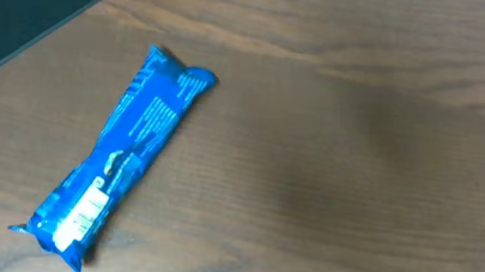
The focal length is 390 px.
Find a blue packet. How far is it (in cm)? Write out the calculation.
Location: (64, 225)
Edges: (44, 250), (179, 62)
Size in pixels = √((179 - 44)² + (250 - 62)²) = 231 px
Physical size ≈ 16.8 cm
Distance from the camera = focal length × physical size / size in pixels = 390 × 16.8 / 231 = 28.4 cm
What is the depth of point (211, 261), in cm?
30.4
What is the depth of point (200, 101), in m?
0.33
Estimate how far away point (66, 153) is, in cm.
31.2
